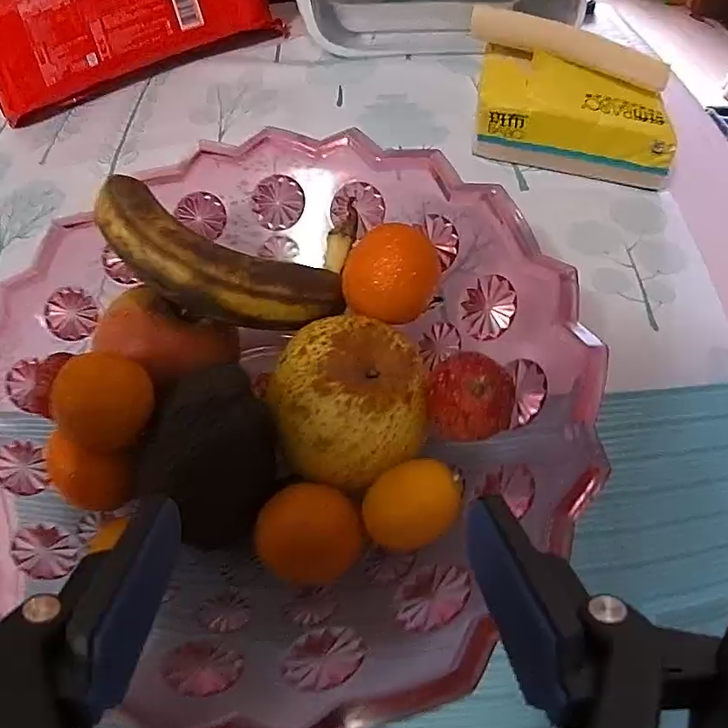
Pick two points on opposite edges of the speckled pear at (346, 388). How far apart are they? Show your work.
Physical span: about 6.4 cm
Opposite edges: (322, 318), (378, 477)
Span in the image = sqrt((378 - 322)^2 + (477 - 318)^2) = 169 px
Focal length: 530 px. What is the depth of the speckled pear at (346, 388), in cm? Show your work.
Distance = focal length * physical span / span in the image = 530 * 6.4 / 169 = 20.1 cm
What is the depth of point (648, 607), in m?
0.183
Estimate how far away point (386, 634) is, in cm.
16.0
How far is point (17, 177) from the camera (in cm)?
40.3
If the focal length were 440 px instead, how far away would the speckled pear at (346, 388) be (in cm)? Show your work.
Distance = focal length * physical span / span in the image = 440 * 6.4 / 169 = 16.7 cm
